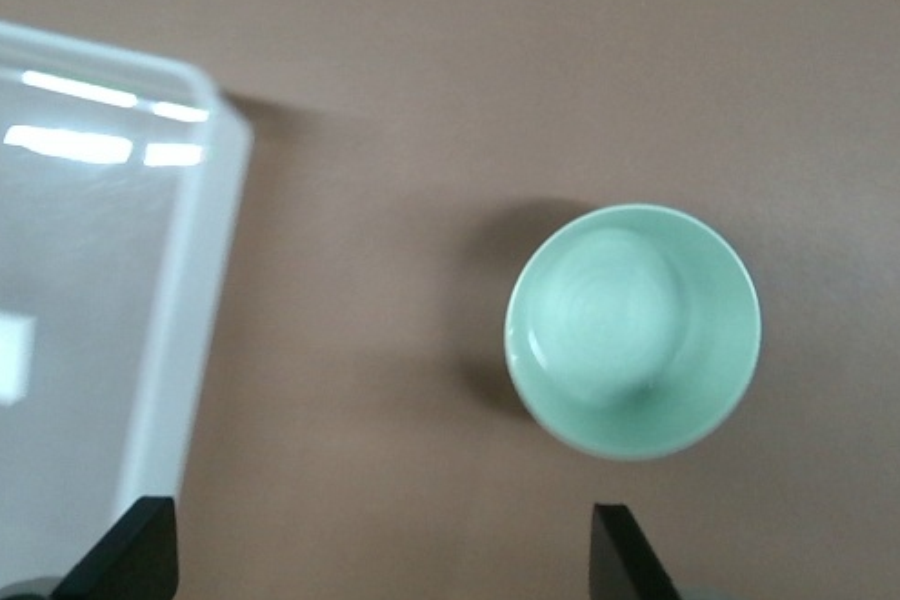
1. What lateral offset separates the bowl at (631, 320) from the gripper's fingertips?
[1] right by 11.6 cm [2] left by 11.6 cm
1
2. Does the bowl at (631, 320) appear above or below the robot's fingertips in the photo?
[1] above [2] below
1
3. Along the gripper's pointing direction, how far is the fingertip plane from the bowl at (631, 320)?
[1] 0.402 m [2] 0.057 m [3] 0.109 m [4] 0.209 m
4
